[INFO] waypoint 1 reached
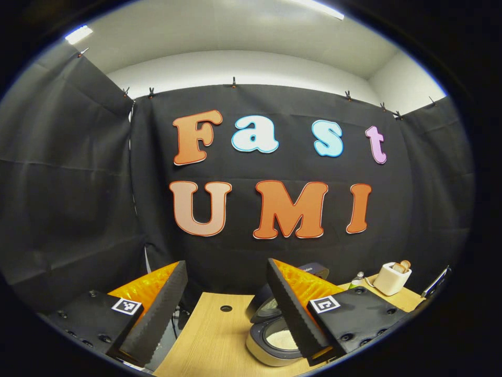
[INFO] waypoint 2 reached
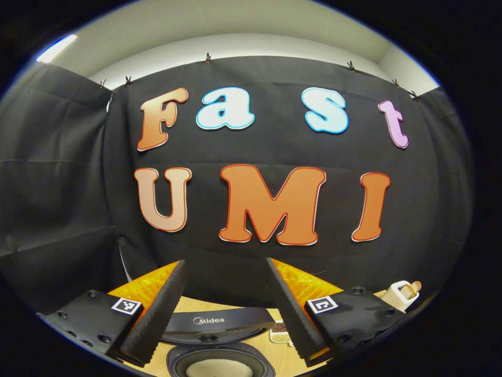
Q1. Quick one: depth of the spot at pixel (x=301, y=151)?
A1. 0.577 meters

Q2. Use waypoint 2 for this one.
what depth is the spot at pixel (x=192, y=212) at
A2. 0.637 meters

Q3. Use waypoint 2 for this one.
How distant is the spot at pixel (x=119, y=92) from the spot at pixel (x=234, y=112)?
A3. 0.844 meters

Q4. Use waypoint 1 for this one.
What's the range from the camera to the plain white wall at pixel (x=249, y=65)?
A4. 0.885 meters

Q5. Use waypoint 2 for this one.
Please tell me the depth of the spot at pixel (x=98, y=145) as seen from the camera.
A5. 0.630 meters

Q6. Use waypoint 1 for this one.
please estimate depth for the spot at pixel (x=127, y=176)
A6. 0.782 meters

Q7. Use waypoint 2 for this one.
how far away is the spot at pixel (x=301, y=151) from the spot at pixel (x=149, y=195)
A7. 0.686 meters

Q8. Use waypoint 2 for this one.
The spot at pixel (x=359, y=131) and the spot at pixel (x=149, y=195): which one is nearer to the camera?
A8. the spot at pixel (x=359, y=131)

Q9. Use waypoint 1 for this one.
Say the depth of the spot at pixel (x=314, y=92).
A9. 0.864 meters

